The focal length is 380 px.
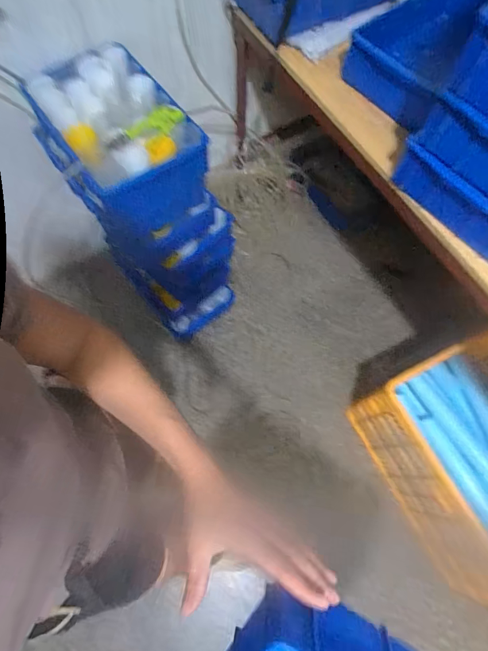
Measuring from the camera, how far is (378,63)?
2.465 ft

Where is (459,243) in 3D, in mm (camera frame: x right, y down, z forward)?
(406, -154, 718)

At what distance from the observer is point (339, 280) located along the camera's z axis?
1.526m

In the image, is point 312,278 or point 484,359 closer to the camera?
point 484,359

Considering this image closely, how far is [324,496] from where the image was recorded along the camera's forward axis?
4.204 feet

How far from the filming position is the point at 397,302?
1561 millimetres

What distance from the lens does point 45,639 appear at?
118.1 centimetres

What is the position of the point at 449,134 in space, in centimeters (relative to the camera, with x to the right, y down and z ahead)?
(33.6, -31.3, 62.2)

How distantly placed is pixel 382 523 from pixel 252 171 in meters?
1.283

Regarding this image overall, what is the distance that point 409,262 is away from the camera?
5.017 ft

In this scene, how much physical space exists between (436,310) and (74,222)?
1.429 metres

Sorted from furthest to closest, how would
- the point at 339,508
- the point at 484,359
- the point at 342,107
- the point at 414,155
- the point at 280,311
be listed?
the point at 280,311
the point at 339,508
the point at 484,359
the point at 342,107
the point at 414,155

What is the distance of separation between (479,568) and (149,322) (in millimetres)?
1224

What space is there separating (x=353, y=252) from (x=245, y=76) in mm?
819

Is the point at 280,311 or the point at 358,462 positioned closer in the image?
the point at 358,462

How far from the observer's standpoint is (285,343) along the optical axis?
4.736 feet

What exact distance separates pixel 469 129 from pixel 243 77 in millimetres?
676

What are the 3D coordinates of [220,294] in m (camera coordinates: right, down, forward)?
(-0.088, -0.117, 1.447)

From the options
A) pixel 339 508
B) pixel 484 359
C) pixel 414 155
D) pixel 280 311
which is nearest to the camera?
pixel 414 155

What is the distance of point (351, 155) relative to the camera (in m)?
0.815

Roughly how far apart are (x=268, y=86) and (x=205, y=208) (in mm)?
347

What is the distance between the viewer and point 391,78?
781 millimetres

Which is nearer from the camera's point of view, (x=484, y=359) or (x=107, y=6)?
(x=107, y=6)
